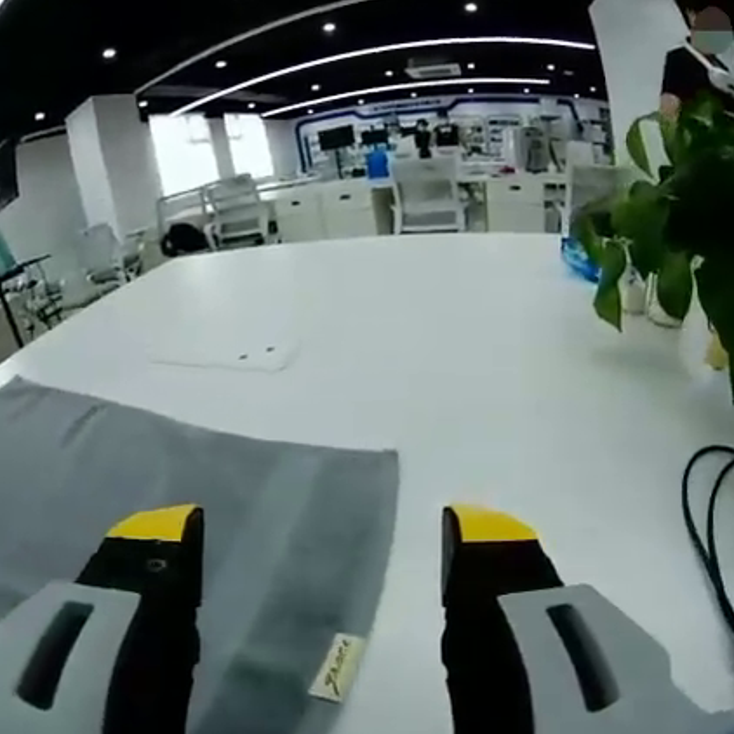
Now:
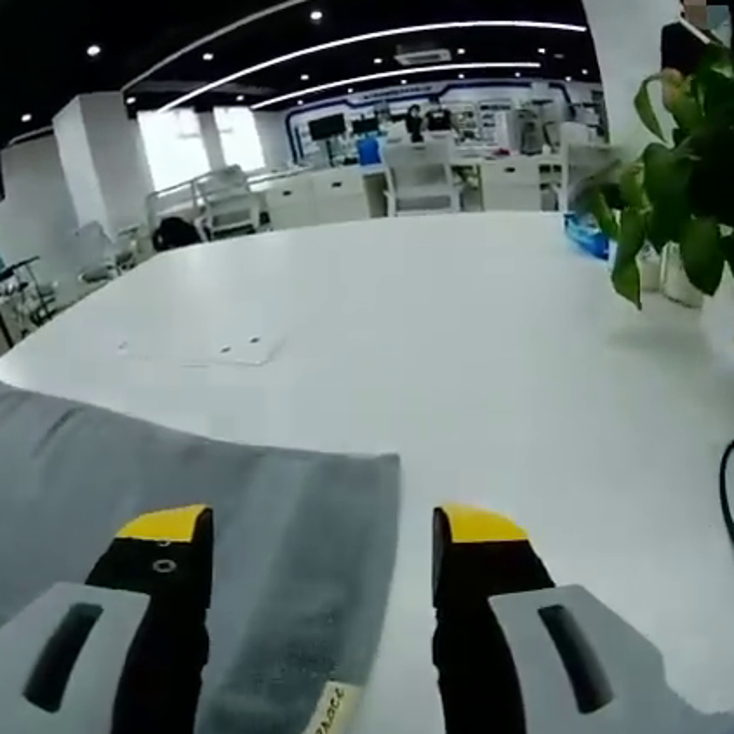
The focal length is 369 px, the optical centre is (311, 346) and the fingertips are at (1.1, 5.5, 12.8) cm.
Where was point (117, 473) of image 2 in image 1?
[145, 464]
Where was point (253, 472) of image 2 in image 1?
[269, 464]
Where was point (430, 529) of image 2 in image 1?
[439, 527]
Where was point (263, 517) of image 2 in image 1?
[278, 502]
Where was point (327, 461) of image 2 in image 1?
[335, 455]
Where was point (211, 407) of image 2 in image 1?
[230, 407]
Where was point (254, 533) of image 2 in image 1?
[270, 515]
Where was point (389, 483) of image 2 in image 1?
[389, 475]
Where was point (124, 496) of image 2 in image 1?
[150, 484]
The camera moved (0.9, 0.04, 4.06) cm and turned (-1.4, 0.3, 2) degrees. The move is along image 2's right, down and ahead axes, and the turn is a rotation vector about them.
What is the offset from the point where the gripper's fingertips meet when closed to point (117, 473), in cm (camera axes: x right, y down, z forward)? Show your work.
In image 1: (145, 464)
Lens distortion: too large to triangulate
Estimated depth ≈ 25.6 cm
Right of the camera ≈ -15.8 cm
Down from the camera ≈ 10.4 cm
From the fingertips = (right, down, depth) - fingertips = (-15.8, 10.4, 25.6) - (1.1, 5.5, 12.8) = (-16.9, 4.9, 12.8) cm
If I closed now, would that point be between the fingertips? no
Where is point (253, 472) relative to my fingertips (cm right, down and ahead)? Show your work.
In image 1: (269, 464)
Lens distortion: too large to triangulate
Estimated depth ≈ 23.9 cm
Right of the camera ≈ -4.0 cm
Down from the camera ≈ 8.6 cm
From the fingertips = (right, down, depth) - fingertips = (-4.0, 8.6, 23.9) - (1.1, 5.5, 12.8) = (-5.1, 3.1, 11.1) cm
If I closed now, would that point be between the fingertips? no
